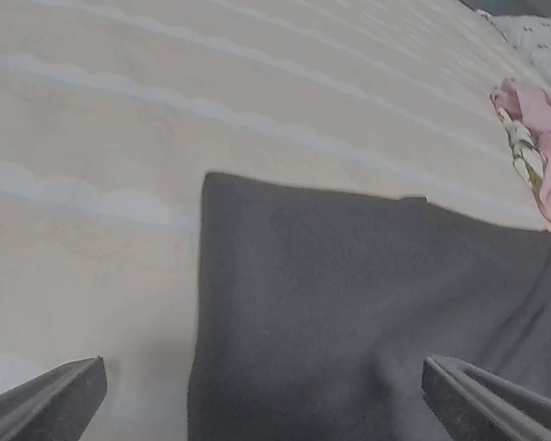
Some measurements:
deeper object, point (x=327, y=43) vs point (x=222, y=210): point (x=327, y=43)
point (x=349, y=82) distance to camera (centimeters): 28.2
spatial distance point (x=349, y=82) to point (x=68, y=65) (centimeters): 21.8
